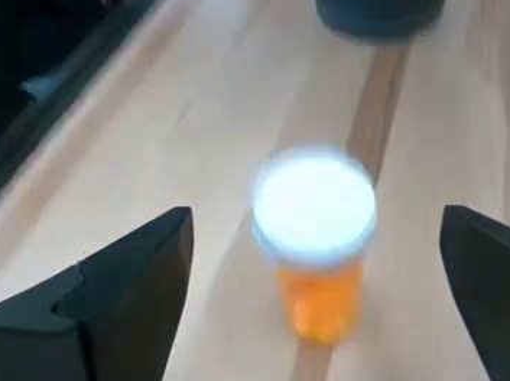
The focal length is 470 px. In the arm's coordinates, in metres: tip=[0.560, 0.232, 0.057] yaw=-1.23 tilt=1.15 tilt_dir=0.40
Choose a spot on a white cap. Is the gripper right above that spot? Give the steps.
White cap: pixel (312, 244)
Going straight down, the gripper lands at: (320, 227)
Gap right in the image ≈ -0.001 m
Gap up in the image ≈ -0.010 m
Image right, in the arm's axes = (cos(yaw), sin(yaw)) = (cos(-1.23), sin(-1.23)) = (0.334, -0.942)
Image up, in the arm's axes = (-sin(yaw), cos(yaw)) = (0.942, 0.334)
Move = gap right · image right + gap up · image up = -0.001 · (0.334, -0.942) + (-0.010) · (0.942, 0.334) = (-0.010, -0.002) m
Goal = tip + move = (0.560, 0.232) + (-0.010, -0.002) = (0.550, 0.230) m
Length of the move = √((-0.010)² + (-0.002)²) = 0.010 m
Lined up (within 0.02 m)? 0.010 < 0.02, so yes
